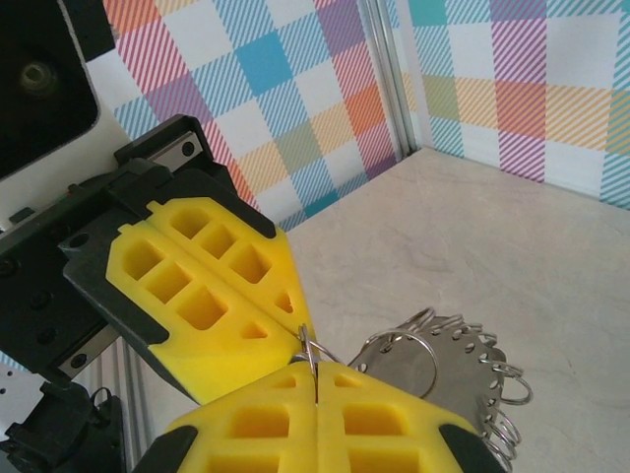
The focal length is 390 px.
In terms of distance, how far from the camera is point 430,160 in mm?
814

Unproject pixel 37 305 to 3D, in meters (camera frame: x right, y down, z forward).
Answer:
(-0.085, 0.021, 0.120)

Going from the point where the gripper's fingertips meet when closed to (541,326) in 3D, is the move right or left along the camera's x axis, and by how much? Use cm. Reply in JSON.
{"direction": "right", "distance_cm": 26.8}

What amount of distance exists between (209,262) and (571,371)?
43.6cm

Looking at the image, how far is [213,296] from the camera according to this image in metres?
0.106

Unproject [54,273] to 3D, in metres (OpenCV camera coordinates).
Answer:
(-0.080, 0.011, 0.120)

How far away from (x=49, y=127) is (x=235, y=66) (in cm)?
64.6

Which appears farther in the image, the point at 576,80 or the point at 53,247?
the point at 576,80

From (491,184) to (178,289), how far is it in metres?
0.682

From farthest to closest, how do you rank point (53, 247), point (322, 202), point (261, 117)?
point (322, 202) → point (261, 117) → point (53, 247)

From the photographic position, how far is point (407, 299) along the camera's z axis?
0.547 m

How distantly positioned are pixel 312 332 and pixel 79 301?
0.084 meters

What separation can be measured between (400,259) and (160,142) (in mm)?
512

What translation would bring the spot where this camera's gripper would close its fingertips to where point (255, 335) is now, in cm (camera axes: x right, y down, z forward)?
(-1.6, -0.9, 0.9)

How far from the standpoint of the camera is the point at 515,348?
0.437 m

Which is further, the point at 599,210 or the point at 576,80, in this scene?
the point at 599,210

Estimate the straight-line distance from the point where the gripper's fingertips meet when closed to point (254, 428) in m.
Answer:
0.023

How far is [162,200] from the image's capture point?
119mm

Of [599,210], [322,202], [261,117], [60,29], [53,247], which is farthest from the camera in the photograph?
[322,202]

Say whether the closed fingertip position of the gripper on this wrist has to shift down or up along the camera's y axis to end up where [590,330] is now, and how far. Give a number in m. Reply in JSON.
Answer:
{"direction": "down", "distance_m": 0.067}

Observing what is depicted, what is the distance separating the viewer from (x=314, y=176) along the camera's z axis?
0.848 metres

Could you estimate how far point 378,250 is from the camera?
2.124ft

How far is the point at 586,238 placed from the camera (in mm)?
519

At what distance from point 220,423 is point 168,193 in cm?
7.7

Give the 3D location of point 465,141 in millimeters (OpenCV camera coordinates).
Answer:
(301, -187, 749)

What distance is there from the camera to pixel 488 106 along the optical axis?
655mm
